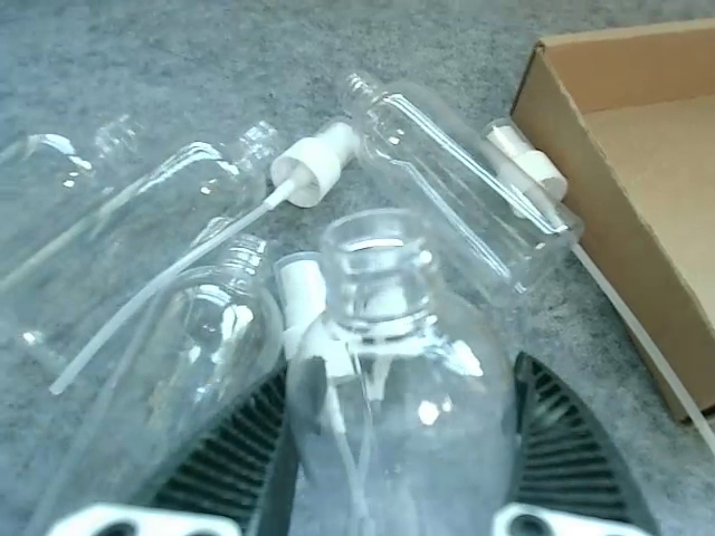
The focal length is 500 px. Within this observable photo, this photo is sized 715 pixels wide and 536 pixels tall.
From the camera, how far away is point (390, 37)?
25.6 centimetres

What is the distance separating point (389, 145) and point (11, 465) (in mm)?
177

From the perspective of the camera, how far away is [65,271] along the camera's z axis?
0.184 meters

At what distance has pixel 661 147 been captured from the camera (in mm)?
227

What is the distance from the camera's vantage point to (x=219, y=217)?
0.198 meters

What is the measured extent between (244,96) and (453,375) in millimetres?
179

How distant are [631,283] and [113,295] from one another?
7.16 inches

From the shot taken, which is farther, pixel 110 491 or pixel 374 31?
pixel 374 31

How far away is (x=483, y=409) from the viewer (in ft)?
0.335

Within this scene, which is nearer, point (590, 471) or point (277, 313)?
point (590, 471)

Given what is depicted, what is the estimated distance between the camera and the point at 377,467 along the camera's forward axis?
0.320ft

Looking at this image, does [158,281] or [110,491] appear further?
[158,281]

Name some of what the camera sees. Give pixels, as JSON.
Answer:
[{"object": "clear bottle", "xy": [392, 369]}]

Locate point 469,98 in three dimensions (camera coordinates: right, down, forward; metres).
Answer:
(0.047, -0.080, 0.237)

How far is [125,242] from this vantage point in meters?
0.191

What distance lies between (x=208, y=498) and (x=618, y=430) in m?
0.138

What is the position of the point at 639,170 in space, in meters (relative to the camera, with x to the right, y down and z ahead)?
(0.117, -0.043, 0.219)

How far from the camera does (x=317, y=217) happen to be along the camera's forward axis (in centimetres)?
20.1
